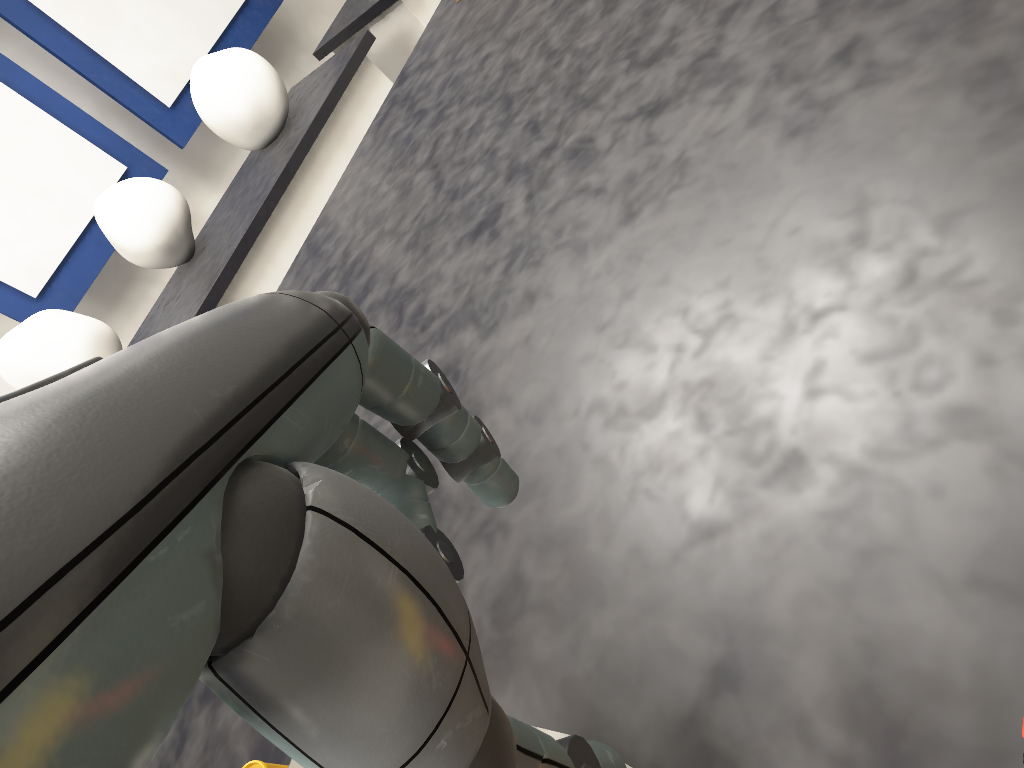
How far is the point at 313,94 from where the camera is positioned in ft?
7.700

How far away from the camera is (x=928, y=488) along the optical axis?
0.339m

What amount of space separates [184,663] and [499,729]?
0.062 m

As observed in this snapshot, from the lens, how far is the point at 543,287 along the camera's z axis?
66.2 cm

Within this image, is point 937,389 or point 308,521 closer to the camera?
point 308,521

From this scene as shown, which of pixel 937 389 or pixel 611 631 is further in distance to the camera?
pixel 611 631

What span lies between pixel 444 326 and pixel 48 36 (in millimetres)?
3318

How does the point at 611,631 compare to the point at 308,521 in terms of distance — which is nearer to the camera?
the point at 308,521

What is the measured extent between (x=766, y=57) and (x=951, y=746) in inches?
22.54

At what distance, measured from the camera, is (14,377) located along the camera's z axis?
1835 millimetres

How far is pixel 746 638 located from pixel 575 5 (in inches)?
37.01

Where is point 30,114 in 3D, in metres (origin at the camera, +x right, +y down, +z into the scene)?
(-2.150, -1.203, 2.839)

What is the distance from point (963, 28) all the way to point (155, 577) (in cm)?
61.7

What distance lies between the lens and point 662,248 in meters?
0.570

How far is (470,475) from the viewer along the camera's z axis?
0.710 ft

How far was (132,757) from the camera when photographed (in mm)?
62

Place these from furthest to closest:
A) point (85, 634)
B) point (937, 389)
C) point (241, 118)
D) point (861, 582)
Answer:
point (241, 118)
point (937, 389)
point (861, 582)
point (85, 634)

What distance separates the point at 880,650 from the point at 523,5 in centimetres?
114.1

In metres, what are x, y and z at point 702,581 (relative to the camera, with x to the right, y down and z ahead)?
(0.119, 0.123, 0.396)

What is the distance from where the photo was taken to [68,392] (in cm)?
7.7

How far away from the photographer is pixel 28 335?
1840 mm

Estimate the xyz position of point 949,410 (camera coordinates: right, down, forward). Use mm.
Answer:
(241, 15, 351)

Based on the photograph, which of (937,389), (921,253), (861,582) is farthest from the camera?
(921,253)
